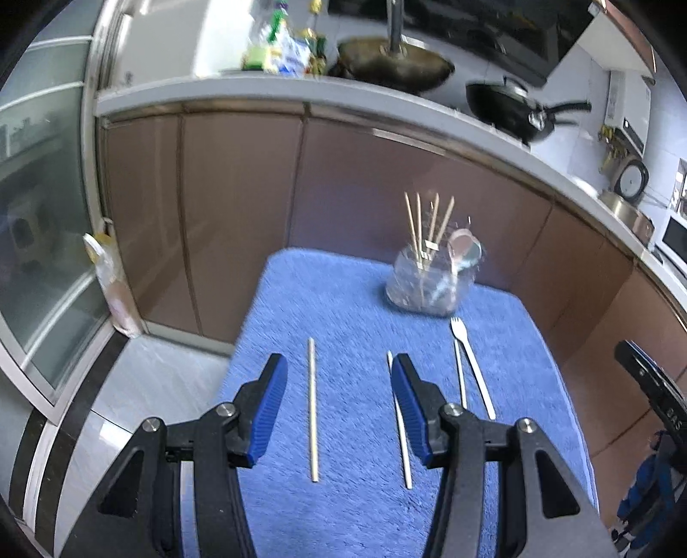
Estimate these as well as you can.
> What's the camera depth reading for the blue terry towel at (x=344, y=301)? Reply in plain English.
0.434 metres, roughly.
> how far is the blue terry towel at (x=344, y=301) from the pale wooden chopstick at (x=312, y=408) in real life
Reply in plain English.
approx 0.201 metres
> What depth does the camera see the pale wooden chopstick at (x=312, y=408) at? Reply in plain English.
About 0.271 metres from the camera.
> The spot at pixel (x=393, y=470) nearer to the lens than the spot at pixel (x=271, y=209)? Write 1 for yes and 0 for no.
1
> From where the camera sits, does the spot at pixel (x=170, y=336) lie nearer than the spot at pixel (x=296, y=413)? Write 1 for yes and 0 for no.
0
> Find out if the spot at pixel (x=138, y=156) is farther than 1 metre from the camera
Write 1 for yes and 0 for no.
0
